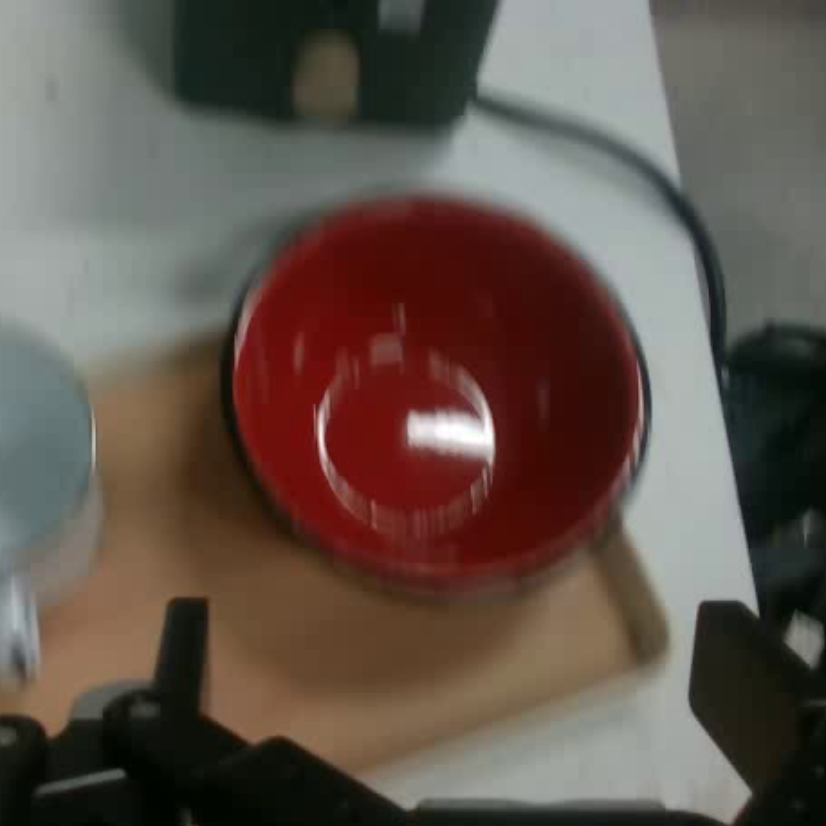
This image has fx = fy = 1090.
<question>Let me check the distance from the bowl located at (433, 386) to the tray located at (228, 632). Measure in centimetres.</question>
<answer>about 13.3 centimetres</answer>
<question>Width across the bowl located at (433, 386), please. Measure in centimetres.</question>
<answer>about 15.0 centimetres</answer>
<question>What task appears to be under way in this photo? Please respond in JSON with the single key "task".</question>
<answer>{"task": "gripper positioned over a bowl, possibly to pick it up or move it"}</answer>
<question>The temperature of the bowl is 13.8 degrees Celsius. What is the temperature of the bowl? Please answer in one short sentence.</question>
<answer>The temperature of the bowl is 13.8 degrees Celsius.</answer>
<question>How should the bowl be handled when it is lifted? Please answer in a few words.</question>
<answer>Grip the rim gently and keep level.</answer>
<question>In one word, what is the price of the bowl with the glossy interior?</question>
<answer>Unknown</answer>
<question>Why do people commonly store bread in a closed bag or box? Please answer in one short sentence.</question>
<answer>A closed container slows the bread from drying out.</answer>
